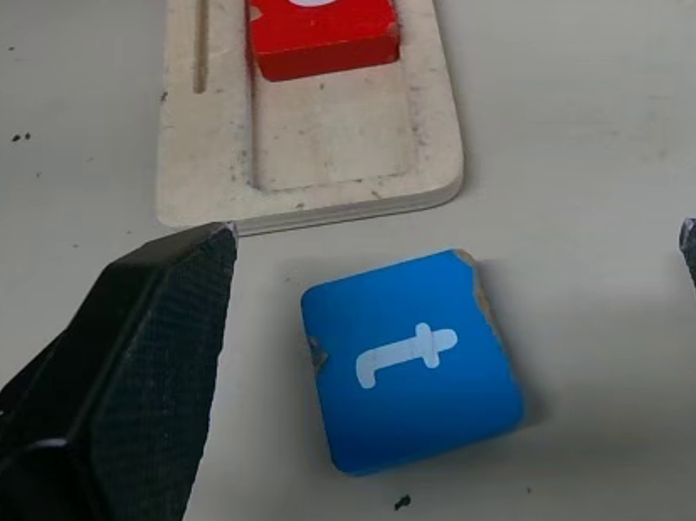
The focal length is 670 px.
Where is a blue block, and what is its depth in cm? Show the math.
Pixel: (414, 377)
Opposite edges: (384, 269), (434, 454)
Apparent span = √((434 - 384)² + (454 - 269)²) = 192 px
Real span ≈ 3.1 cm
Distance from the camera = focal length · real span / apparent span = 670 · 3.1 / 192 = 10.8 cm
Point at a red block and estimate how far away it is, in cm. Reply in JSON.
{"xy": [321, 10], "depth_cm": 14.3}
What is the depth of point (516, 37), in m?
0.150
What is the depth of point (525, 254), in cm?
12.4
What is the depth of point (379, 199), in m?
0.127
